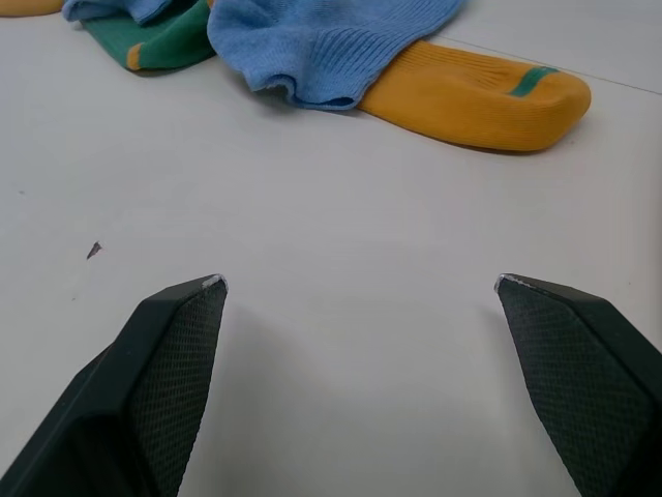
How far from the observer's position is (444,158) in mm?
163

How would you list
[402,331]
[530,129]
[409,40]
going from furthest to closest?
[409,40] → [530,129] → [402,331]

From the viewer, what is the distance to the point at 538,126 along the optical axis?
0.164 m

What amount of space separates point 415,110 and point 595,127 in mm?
80

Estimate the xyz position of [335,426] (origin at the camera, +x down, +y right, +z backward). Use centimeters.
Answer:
(4.3, 0.1, -9.7)

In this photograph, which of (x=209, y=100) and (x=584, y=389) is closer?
(x=584, y=389)

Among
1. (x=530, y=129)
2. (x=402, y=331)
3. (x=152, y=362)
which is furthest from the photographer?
(x=530, y=129)

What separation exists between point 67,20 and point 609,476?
31.7cm

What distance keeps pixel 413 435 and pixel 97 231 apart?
0.116 meters

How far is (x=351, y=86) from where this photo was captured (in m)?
0.183

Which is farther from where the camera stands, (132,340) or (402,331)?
(402,331)

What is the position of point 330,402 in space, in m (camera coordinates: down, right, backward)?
(0.038, 0.000, -0.101)

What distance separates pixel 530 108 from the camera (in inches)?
6.51

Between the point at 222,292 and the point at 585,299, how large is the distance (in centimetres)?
8.0

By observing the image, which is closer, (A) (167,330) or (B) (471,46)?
(A) (167,330)

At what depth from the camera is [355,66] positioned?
19.3 cm

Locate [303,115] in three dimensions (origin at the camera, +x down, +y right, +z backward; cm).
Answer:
(-5.9, -1.2, -18.1)

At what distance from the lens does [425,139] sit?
0.172 m

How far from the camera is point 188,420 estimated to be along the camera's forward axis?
0.076 metres

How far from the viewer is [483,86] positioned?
189 mm

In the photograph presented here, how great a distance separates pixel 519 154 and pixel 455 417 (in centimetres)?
11.4

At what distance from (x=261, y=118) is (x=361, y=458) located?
142 mm

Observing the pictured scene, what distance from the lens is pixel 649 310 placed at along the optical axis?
0.387 feet
